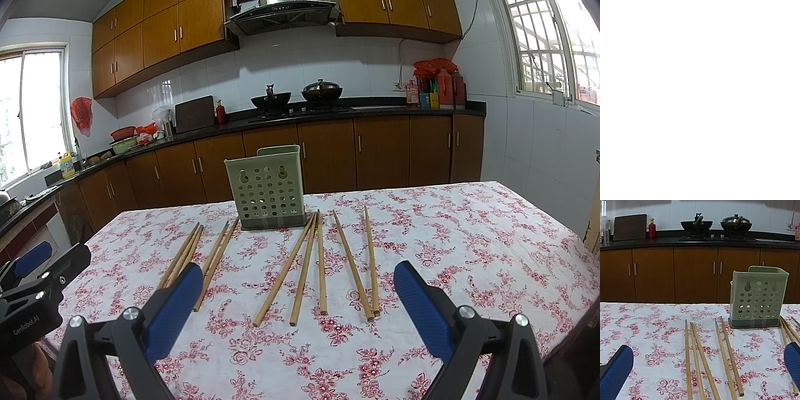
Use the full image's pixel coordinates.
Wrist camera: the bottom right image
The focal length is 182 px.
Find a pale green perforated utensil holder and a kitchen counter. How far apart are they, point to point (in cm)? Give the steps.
Pale green perforated utensil holder: pixel (756, 299), depth ≈ 41.8 cm
Kitchen counter: pixel (714, 242), depth ≈ 149.9 cm
Gap in the image plane ≈ 44.8 cm
Depth gap = 149.9 − 41.8 = 108.1 cm
Total distance = √(gap in the image plane² + depth gap²) = √(44.8² + 108.1²) = 117.0 cm
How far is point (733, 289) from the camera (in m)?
0.424
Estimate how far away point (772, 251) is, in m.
1.550
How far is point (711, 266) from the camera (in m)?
1.566
